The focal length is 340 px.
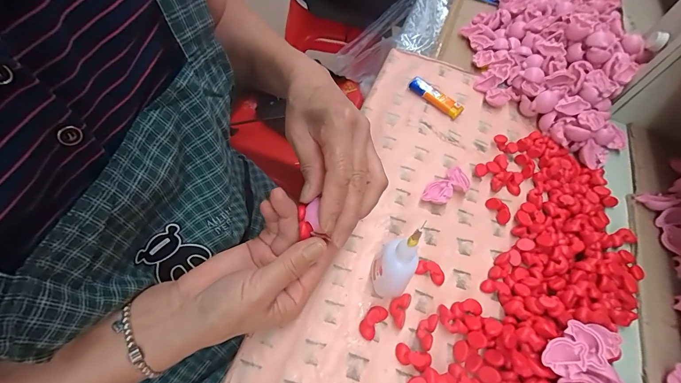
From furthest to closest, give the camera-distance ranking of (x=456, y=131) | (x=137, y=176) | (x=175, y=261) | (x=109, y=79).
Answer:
(x=456, y=131) → (x=175, y=261) → (x=137, y=176) → (x=109, y=79)

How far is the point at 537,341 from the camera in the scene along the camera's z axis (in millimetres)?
286

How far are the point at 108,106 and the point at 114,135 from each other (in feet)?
0.057

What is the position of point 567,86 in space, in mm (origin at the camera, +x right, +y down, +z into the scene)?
(302, -139, 452)

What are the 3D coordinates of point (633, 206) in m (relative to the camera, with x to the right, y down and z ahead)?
(0.352, 0.018, 0.408)

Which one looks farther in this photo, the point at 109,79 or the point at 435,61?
the point at 435,61

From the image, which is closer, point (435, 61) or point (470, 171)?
point (470, 171)

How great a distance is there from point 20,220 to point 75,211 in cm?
2.3

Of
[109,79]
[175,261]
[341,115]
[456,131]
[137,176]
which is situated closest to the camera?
[109,79]

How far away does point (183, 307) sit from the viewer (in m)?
0.246

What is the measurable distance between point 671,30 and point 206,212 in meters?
0.657

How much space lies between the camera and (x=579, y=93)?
0.448 metres

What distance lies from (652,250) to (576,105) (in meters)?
0.193

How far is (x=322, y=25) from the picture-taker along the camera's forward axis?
106.4 centimetres

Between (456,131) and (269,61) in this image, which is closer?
(269,61)

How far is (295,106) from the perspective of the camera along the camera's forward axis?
288 mm

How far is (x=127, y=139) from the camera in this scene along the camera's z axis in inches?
8.53

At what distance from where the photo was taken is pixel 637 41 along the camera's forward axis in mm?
508

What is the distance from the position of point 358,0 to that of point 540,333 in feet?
2.813

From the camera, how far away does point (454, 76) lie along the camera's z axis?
49.9cm

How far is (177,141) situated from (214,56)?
7.6 cm

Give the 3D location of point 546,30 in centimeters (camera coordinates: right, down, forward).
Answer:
(30.7, -24.0, 50.7)

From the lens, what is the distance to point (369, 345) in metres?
0.297
